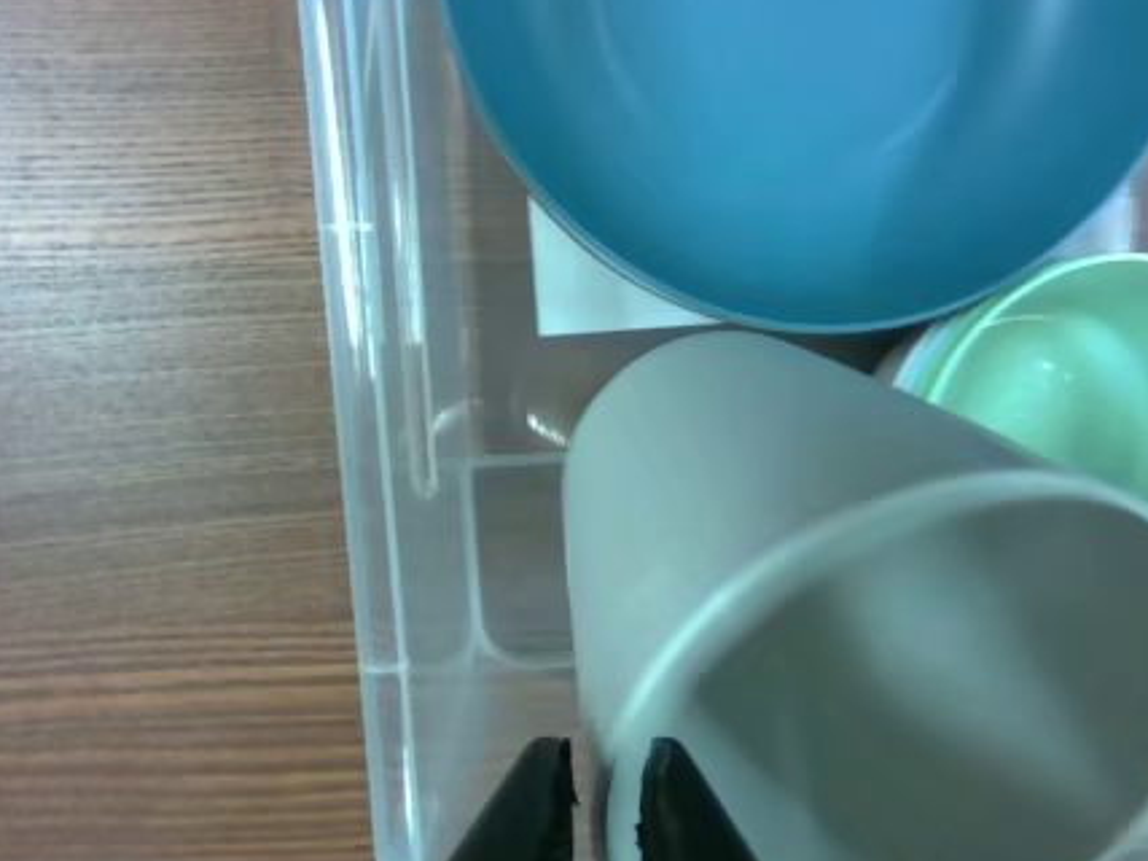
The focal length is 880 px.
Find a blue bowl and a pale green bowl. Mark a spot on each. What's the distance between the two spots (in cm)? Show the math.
Blue bowl: pixel (818, 149), depth: about 27.8 cm
Pale green bowl: pixel (1117, 364), depth: about 28.2 cm
Gap in the image plane: about 12.0 cm
Depth gap = 28.2 - 27.8 = 0.4 cm
Straight-line distance = sqrt(gap in the image plane^2 + depth gap^2) = sqrt(12.0^2 + 0.4^2) = 12.0 cm
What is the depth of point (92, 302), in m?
0.274
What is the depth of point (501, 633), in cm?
30.5
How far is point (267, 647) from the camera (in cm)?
29.7
